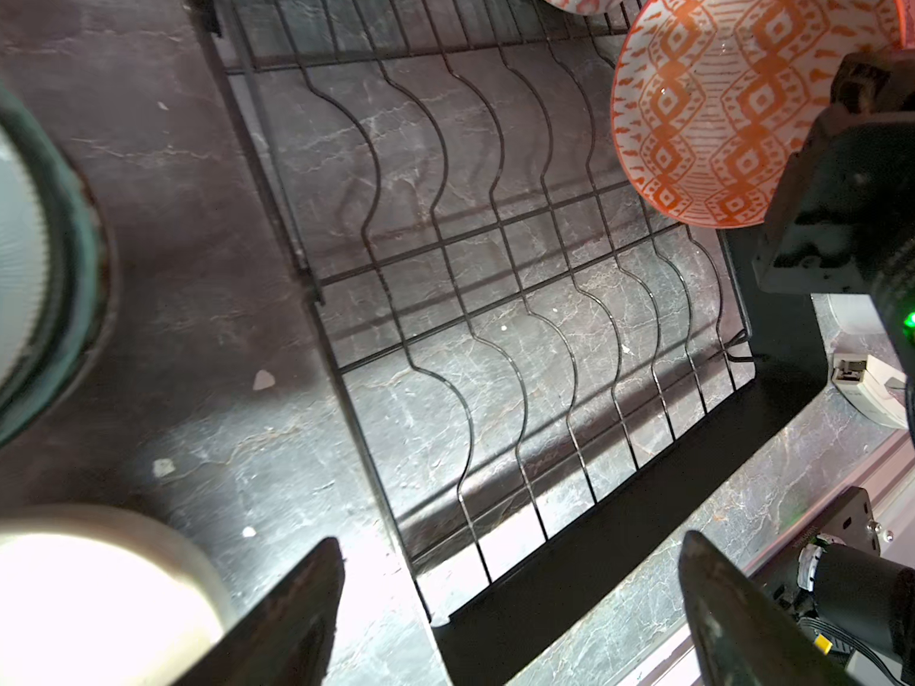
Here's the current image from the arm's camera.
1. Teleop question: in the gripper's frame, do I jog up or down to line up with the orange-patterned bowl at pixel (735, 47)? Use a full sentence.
In the end effector's frame, the vertical direction toward the orange-patterned bowl at pixel (735, 47) is up.
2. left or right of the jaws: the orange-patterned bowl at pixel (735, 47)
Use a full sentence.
For alignment with the orange-patterned bowl at pixel (735, 47), the direction of travel is right.
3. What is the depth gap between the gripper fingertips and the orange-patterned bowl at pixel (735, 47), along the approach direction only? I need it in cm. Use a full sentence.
The orange-patterned bowl at pixel (735, 47) lies ahead of the gripper tips, along the gripper axis, by 18.4cm.
